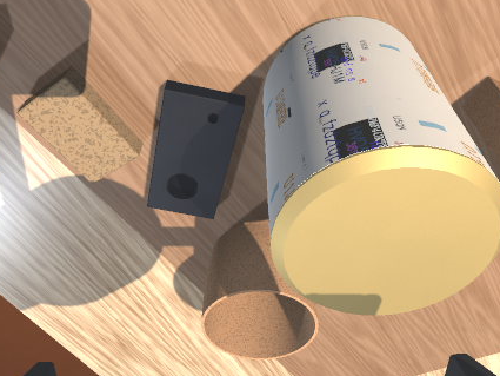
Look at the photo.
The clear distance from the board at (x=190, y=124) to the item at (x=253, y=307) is 2 centimeters.
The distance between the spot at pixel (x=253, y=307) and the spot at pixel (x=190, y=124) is 14 centimeters.
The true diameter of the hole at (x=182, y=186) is 2 centimeters.
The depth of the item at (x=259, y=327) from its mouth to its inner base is 5 centimeters.
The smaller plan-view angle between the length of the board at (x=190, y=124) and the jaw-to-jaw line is 78°.
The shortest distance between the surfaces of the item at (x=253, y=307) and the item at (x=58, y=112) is 8 centimeters.
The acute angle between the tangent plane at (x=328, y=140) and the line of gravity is 0°.
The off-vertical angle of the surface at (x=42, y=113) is 90°.
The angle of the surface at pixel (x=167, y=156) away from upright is 90°.
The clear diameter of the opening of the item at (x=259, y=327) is 6 centimeters.
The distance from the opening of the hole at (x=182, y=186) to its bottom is 1 centimeter.
